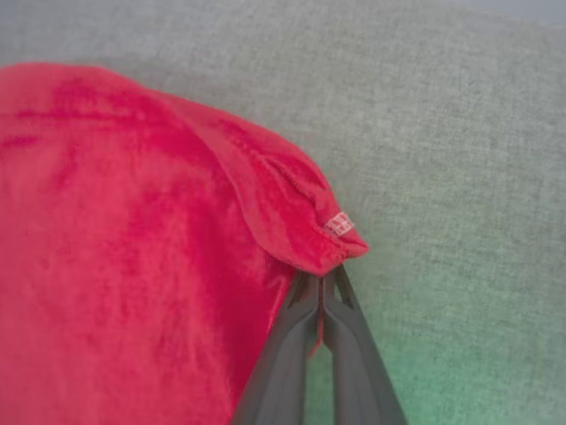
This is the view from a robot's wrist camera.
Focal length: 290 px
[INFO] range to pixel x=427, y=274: 102 mm.
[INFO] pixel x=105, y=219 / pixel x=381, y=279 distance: 105 mm.
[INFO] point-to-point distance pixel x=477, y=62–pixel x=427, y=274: 95 mm.
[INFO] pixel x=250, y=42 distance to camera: 132 mm.
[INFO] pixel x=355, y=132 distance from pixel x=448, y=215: 49 mm.
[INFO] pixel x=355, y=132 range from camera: 119 mm.
